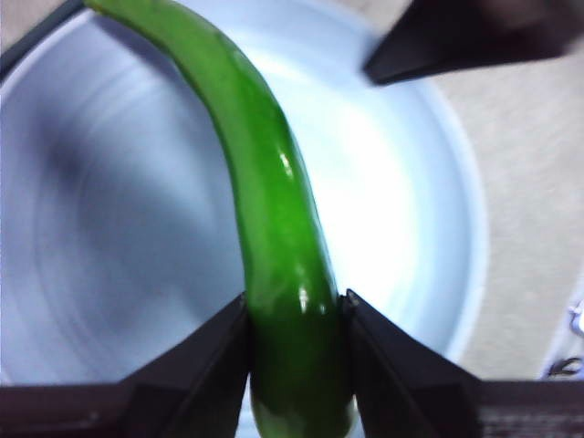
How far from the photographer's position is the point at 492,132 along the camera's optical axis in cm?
32.0

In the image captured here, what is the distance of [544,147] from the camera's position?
1.056 ft

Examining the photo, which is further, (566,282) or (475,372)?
(566,282)

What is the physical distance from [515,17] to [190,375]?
13.6 cm

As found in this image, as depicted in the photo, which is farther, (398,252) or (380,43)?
(398,252)

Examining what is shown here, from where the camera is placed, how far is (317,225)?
0.410ft

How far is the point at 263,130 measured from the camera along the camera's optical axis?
0.425ft

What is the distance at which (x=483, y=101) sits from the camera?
12.87 inches

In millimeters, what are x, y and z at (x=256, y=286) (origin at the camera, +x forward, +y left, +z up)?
(116, 12, -19)

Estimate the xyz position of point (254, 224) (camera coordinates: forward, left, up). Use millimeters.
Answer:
(121, 13, -1)

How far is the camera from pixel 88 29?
7.94 inches

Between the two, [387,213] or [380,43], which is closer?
[380,43]

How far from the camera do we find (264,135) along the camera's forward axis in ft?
0.423

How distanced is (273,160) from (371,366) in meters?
0.065

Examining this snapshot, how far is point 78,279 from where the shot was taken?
19.2cm

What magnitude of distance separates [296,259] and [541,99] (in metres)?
0.312

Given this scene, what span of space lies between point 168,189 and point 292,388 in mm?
139
